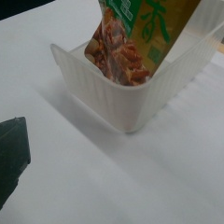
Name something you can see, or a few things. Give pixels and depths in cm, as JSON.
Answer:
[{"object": "packet", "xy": [132, 37], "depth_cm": 20.5}, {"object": "box", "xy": [132, 100], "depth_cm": 19.2}]

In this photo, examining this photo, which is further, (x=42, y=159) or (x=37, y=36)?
(x=37, y=36)

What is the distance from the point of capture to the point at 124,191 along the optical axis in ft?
0.702

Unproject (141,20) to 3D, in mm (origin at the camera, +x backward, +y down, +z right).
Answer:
(-188, -86, 27)

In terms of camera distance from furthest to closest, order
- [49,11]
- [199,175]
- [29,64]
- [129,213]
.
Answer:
1. [49,11]
2. [29,64]
3. [199,175]
4. [129,213]

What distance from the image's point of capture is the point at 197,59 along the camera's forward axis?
262mm

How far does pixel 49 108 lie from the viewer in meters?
0.288

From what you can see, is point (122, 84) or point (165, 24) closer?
point (165, 24)

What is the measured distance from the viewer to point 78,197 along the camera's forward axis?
21.1cm

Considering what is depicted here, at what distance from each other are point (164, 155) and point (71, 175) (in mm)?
110

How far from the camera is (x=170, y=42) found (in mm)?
170

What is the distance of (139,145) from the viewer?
0.248m

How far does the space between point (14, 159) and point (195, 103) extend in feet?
0.870

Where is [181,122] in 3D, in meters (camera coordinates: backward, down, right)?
(-0.267, 0.014, 0.091)

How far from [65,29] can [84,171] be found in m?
0.317

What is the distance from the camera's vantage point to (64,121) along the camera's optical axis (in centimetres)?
27.2

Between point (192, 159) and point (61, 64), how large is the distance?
0.630 feet

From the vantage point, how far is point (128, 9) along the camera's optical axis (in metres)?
0.200
